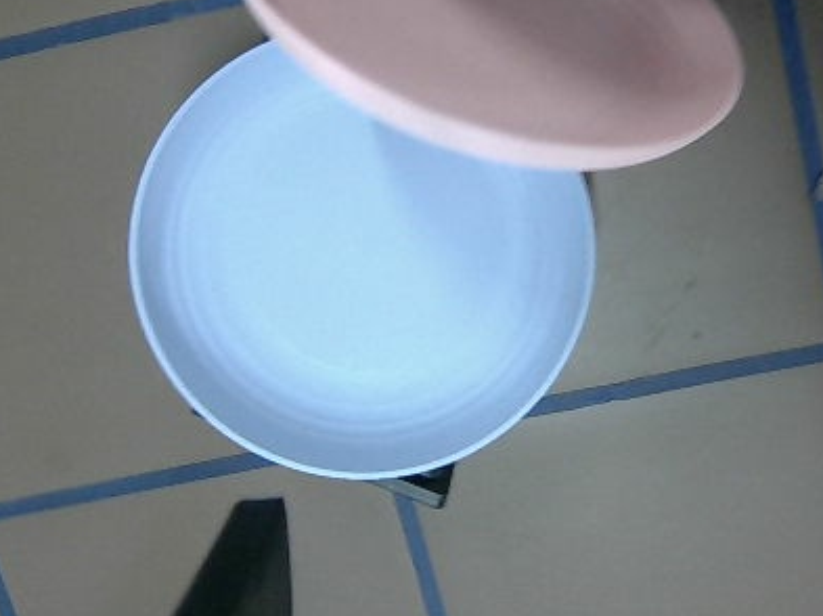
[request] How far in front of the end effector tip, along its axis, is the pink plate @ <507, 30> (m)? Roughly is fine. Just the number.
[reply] 0.22
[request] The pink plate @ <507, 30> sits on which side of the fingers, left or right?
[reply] left
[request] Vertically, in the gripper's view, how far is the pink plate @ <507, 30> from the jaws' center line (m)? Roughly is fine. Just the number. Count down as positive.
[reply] -0.09
